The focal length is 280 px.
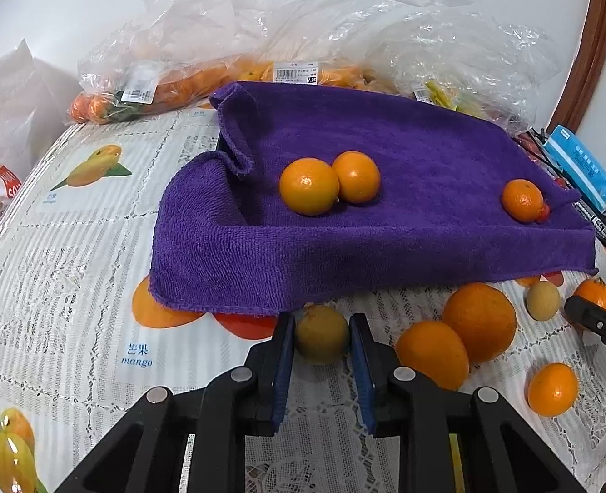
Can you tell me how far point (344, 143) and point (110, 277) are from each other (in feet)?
0.69

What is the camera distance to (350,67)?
0.973 ft

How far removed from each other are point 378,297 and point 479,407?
9.0 cm

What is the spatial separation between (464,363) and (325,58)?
1.101ft

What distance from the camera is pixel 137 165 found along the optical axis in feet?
0.65

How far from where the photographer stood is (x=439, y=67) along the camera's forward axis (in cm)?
25.6

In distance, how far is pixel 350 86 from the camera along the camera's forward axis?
0.30 m

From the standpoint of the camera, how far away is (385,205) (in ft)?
0.60

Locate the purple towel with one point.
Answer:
[398,226]

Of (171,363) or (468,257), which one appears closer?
(171,363)

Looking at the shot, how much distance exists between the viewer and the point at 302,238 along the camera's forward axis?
0.11 metres

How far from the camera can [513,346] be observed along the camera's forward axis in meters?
0.12

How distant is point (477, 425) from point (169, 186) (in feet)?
0.51

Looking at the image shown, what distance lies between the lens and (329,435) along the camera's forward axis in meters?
0.10

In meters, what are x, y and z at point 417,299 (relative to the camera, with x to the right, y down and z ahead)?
(0.063, 0.029, 0.143)

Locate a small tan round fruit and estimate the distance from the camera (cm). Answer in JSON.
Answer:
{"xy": [322, 333], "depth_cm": 10.4}

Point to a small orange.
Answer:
[551, 389]

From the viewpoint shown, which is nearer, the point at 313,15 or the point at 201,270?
the point at 201,270

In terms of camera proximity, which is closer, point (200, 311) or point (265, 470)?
point (265, 470)

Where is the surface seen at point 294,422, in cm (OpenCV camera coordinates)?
(-0.4, 7.2, 9.8)
